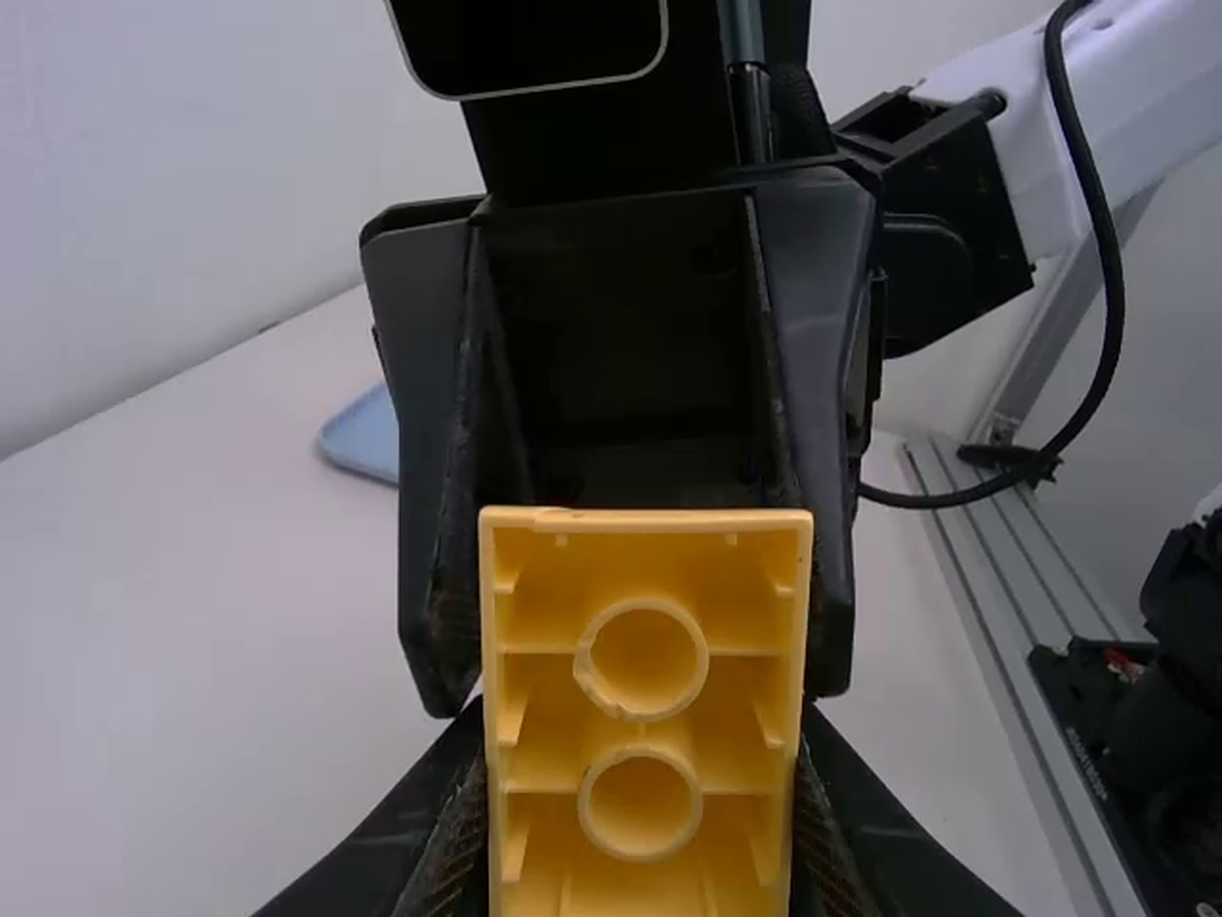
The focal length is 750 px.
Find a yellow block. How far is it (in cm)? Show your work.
Pixel: (646, 631)
Edge pixels: (485, 712), (799, 712)
Size in the image = 799 - 485 = 314 px
Actual size ~ 3.3 cm
Depth = focal length * actual size / size in the image = 750 * 3.3 / 314 = 7.9 cm
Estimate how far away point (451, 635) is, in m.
0.092
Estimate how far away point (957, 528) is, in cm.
69.4
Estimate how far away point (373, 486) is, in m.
0.544
